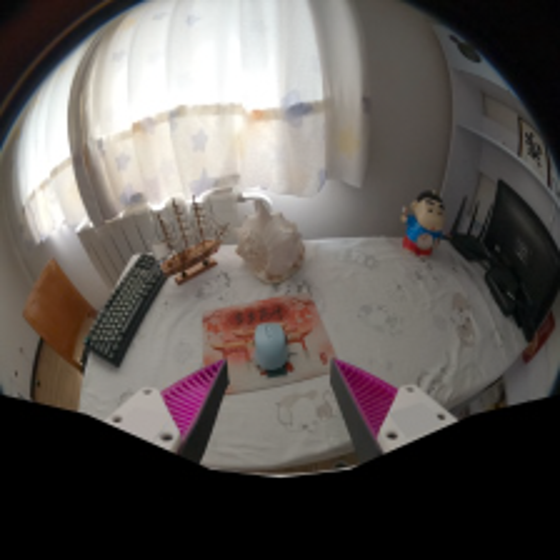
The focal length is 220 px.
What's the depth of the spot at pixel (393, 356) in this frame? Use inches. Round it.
16in
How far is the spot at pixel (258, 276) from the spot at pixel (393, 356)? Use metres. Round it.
0.38m
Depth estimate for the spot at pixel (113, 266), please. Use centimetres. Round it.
84cm
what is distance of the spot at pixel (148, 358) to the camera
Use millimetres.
388mm
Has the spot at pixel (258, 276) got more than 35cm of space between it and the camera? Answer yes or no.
Yes
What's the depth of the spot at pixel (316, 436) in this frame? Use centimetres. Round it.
30cm
